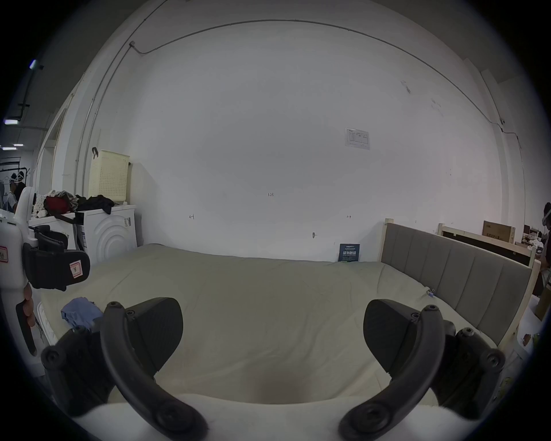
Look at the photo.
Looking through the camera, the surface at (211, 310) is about 0.53 meters away.
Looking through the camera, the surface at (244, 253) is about 1.24 meters away.
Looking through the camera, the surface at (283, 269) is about 0.97 meters away.
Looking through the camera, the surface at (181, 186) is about 1.21 meters away.
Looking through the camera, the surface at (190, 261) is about 0.95 meters away.
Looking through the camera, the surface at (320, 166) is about 1.15 meters away.
